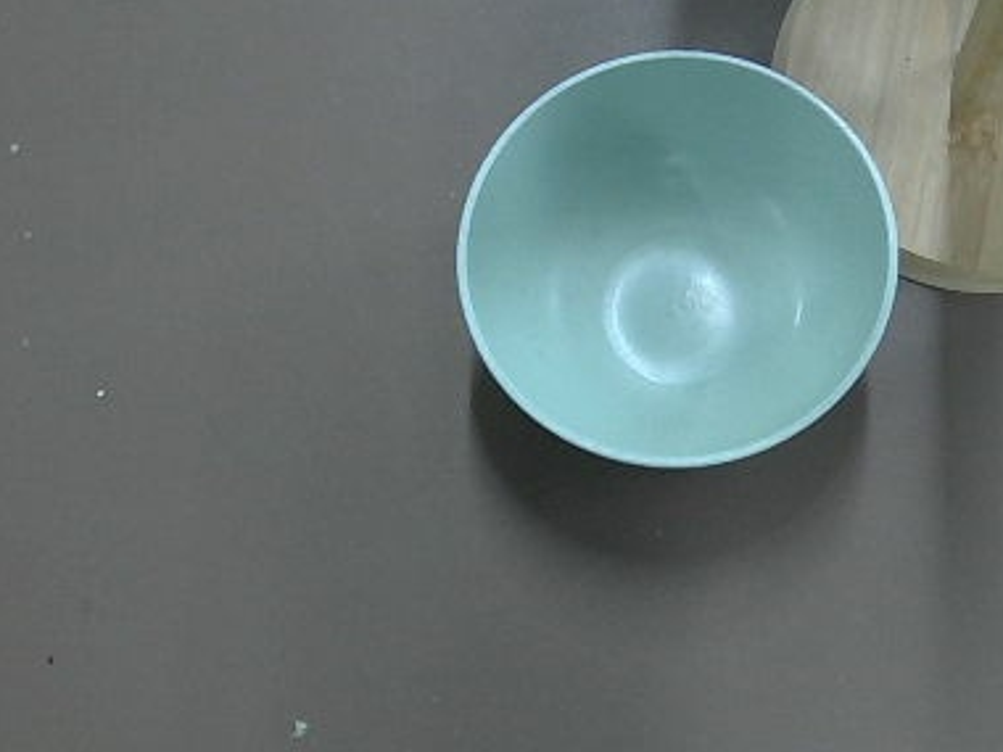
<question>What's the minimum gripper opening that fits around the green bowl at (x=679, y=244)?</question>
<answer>5.3 in</answer>
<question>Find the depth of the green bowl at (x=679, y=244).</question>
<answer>16.6 in</answer>
